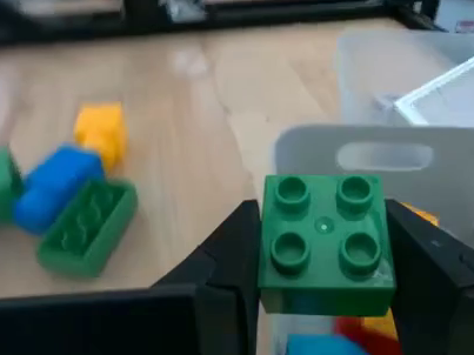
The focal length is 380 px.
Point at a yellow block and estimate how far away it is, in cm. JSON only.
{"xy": [100, 125], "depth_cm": 28.8}
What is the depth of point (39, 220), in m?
0.232
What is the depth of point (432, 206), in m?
0.247
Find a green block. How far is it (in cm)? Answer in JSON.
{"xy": [325, 256], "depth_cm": 8.7}
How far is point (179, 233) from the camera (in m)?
0.252
